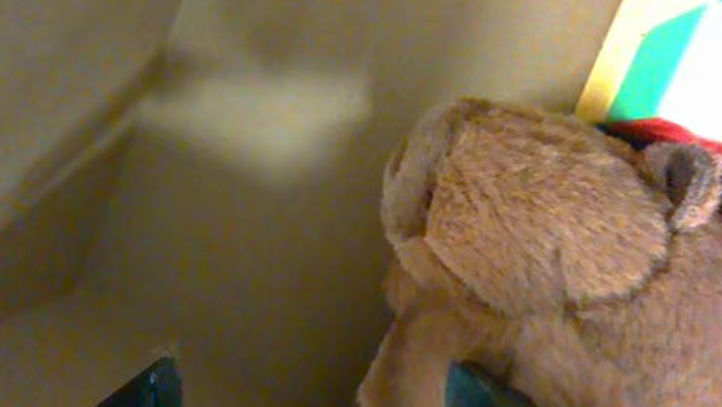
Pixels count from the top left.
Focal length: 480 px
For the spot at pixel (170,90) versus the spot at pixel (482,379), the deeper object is the spot at pixel (170,90).
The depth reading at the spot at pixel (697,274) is 8.5 cm.
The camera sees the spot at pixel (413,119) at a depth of 15.6 cm.
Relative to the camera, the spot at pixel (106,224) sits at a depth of 16.4 cm.
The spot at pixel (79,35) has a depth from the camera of 12.2 cm.
